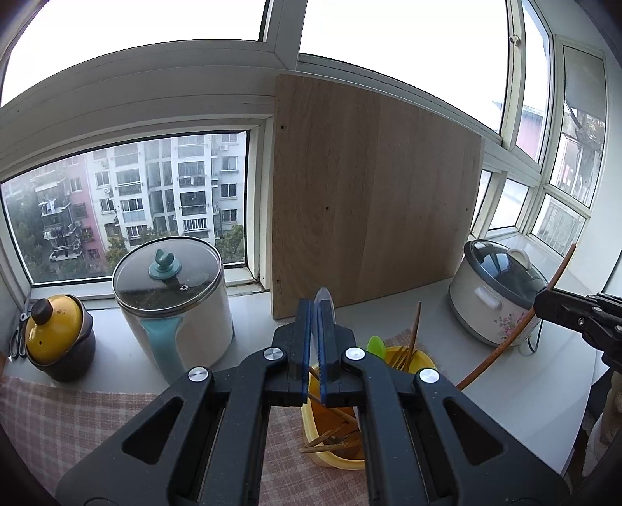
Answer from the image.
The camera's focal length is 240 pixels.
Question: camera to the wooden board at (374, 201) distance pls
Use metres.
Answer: Roughly 0.414 m from the viewpoint.

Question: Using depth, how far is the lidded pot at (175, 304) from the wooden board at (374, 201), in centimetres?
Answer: Straight line: 35.2 cm.

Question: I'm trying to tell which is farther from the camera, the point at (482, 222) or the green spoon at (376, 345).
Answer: The point at (482, 222) sits farther back.

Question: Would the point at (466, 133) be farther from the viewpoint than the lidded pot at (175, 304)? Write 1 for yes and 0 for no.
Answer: 1

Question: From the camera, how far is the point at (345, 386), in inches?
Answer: Approximately 2.6 in.

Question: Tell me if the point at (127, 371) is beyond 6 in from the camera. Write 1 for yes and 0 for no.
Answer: 1

